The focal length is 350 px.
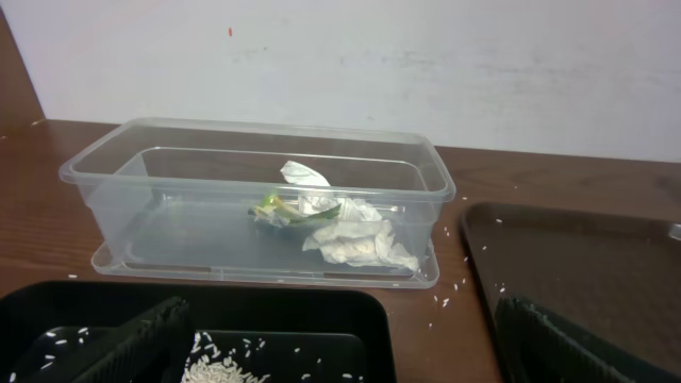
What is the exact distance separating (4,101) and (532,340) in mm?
761

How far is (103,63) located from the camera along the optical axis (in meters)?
0.553

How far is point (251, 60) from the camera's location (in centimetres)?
54.6

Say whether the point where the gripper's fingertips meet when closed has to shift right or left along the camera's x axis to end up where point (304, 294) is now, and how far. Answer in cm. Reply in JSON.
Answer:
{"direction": "left", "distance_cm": 2.8}

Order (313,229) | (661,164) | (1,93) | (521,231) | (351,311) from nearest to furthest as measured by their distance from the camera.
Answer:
(351,311) → (313,229) → (521,231) → (1,93) → (661,164)

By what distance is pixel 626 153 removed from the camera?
0.615 metres

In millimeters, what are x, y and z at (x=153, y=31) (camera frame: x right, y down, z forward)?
(-291, -246, 526)

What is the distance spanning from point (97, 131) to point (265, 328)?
51.5 centimetres

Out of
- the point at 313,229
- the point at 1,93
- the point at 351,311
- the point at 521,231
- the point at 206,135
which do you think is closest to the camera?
the point at 351,311

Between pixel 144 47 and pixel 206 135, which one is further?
pixel 144 47

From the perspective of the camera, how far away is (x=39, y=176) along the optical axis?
0.451m

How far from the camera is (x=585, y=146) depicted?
609mm

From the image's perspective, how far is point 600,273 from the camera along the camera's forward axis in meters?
0.357

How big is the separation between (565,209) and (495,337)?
266 millimetres

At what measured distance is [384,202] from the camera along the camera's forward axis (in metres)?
0.277

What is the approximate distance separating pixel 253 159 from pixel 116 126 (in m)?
0.370

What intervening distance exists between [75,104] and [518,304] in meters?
0.736

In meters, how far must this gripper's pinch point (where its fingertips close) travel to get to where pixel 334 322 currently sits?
0.192

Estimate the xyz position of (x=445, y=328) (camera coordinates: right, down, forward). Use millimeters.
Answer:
(86, 115, 291)

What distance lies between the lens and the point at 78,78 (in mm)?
566

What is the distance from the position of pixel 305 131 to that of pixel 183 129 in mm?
132

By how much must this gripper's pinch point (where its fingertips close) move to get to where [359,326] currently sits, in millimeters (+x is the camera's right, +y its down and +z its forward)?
(14, 72, 177)

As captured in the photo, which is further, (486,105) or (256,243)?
(486,105)

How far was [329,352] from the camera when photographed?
262mm

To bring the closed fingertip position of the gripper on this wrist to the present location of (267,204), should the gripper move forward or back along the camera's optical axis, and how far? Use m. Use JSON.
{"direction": "forward", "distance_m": 0.185}

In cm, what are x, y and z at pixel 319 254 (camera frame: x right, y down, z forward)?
(-2.1, 5.8, 31.7)

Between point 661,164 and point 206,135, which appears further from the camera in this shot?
point 661,164
